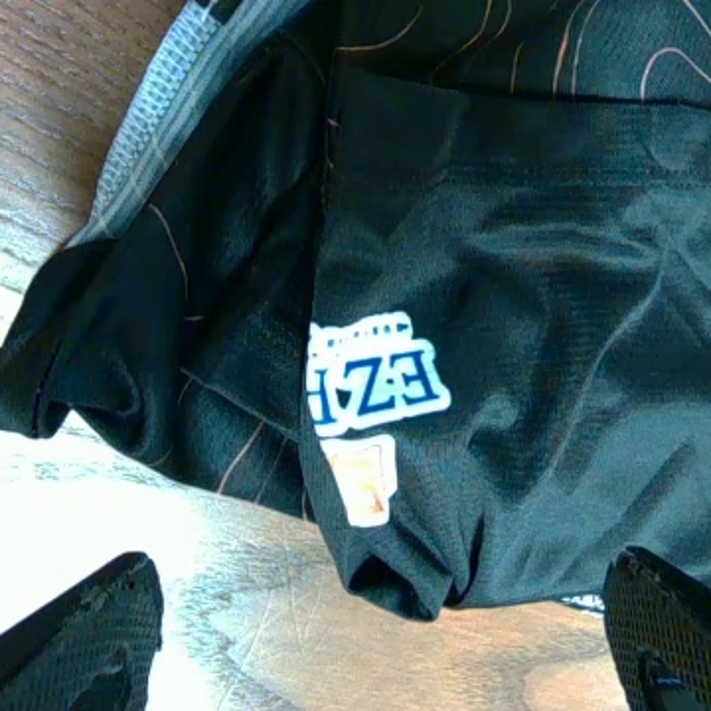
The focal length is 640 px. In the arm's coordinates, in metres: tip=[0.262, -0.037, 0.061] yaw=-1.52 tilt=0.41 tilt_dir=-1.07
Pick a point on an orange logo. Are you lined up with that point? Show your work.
Orange logo: at (364, 480)
Going straight down, the gripper lands at: (306, 469)
Gap right in the image: about 0.011 m
Gap up in the image: about -0.003 m
Image right, in the arm's axes = (cos(yaw), sin(yaw)) = (cos(-1.52), sin(-1.52)) = (0.051, -0.999)
Image up, in the arm's axes = (-sin(yaw), cos(yaw)) = (0.999, 0.051)
Move = gap right * image right + gap up * image up = 0.011 * (0.051, -0.999) + (-0.003) * (0.999, 0.051) = (-0.002, -0.011) m
Goal = tip + move = (0.262, -0.037) + (-0.002, -0.011) = (0.260, -0.048) m
Distance to move = sqrt((-0.002)^2 + (-0.011)^2) = 0.011 m
Lined up (within 0.02 m)? 0.011 < 0.02, so yes
